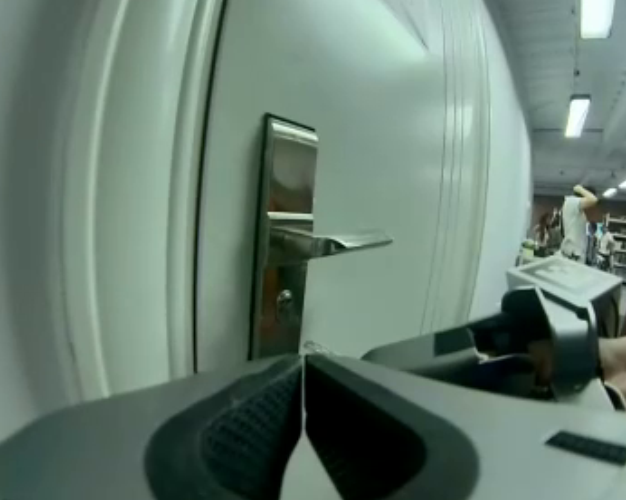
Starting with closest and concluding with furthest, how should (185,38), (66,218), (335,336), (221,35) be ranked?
(66,218) → (185,38) → (221,35) → (335,336)

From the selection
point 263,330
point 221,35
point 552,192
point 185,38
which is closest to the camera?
point 185,38

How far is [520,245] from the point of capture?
2.75m

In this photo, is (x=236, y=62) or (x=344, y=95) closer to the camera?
(x=236, y=62)

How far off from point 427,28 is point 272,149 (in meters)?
0.55

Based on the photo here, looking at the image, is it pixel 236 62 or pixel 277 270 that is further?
pixel 277 270

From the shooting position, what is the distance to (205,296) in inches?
9.46

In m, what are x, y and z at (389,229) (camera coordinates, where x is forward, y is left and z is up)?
(0.462, -0.133, 0.035)

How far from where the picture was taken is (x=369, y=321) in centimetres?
46.6

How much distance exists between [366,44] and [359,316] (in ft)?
1.39

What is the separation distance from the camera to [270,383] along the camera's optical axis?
0.284 ft

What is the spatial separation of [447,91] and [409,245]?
0.42m

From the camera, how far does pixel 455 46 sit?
606 mm

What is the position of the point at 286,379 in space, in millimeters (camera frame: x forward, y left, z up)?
(96, 9, -48)

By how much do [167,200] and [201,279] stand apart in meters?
0.08

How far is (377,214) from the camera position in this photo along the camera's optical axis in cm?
42.4

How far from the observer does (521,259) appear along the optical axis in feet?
8.64

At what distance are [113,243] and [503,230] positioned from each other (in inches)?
79.14

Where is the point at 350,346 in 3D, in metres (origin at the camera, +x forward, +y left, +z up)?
(0.435, -0.060, -0.158)

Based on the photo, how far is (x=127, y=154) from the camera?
0.522 feet

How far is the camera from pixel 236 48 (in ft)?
0.69

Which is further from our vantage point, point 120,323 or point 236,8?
point 236,8
